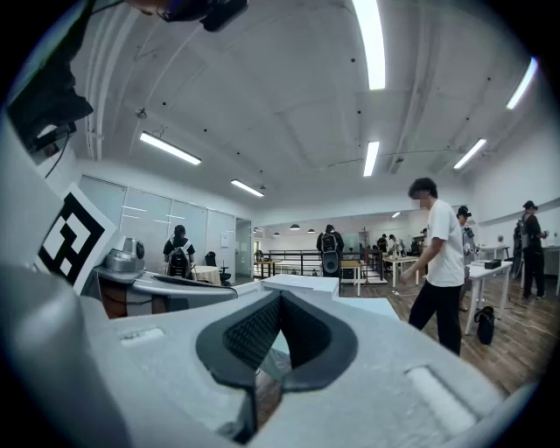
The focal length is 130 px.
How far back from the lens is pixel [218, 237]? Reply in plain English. Around 3.80 m.
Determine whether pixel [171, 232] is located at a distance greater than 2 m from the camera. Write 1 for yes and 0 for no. 1
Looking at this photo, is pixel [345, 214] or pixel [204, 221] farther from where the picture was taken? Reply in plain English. It would be pixel [345, 214].
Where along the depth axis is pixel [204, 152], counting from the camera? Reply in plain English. 2.94 m or so.
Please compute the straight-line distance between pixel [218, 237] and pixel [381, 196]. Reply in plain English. It comes to 5.23 m.
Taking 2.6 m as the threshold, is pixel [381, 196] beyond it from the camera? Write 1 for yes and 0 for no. 1
